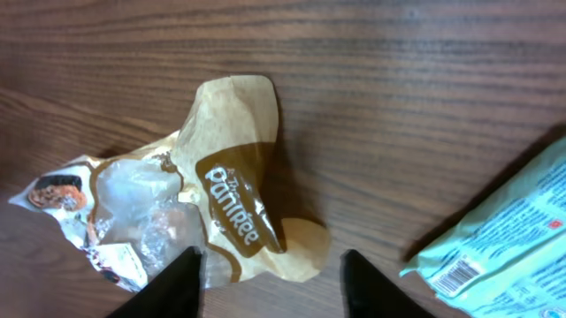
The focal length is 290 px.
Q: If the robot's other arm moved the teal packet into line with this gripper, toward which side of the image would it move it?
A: Left.
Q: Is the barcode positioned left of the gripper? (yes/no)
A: No.
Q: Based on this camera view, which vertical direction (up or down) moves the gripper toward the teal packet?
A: Down.
